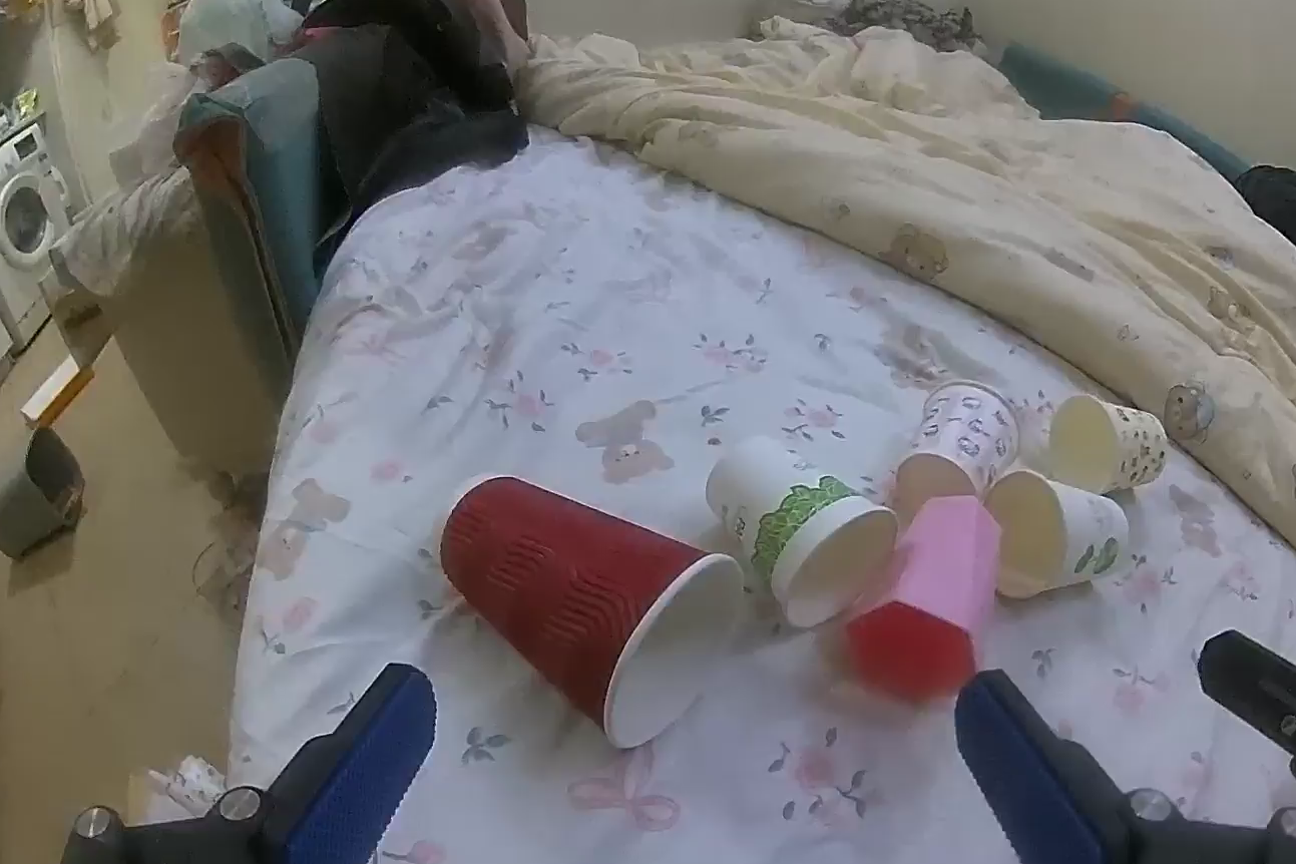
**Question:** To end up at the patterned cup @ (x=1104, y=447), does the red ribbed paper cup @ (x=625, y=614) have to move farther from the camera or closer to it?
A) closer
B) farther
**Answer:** B

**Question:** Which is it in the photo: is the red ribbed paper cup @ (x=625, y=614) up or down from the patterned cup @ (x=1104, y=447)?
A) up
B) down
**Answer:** B

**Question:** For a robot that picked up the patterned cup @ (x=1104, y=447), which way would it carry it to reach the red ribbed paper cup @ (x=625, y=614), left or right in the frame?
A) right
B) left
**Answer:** B

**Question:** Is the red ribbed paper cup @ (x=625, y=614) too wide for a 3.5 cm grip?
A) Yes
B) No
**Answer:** A

